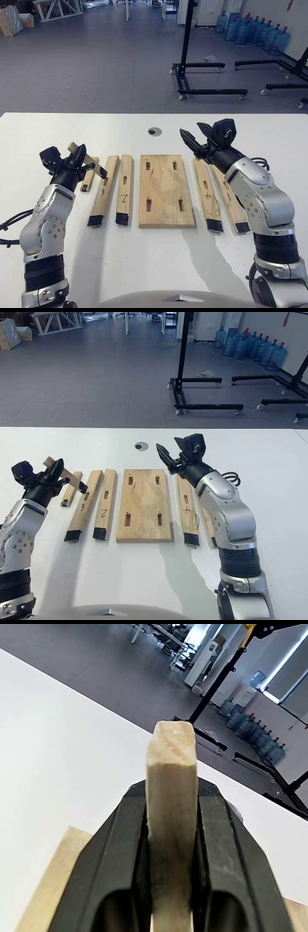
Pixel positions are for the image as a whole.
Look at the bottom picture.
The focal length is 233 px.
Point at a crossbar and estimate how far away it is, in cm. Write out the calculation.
Position in the image: (171, 770)
Edges: (147, 826), (195, 826)
Size in the image = 195 - 147 = 48 px
Real size ≈ 1.3 cm
Distance = focal length × real size / size in the image = 233 × 1.3 / 48 = 6.3 cm
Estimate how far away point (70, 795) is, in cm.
23.7
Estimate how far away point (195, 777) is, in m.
0.061
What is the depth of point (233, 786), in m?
0.497
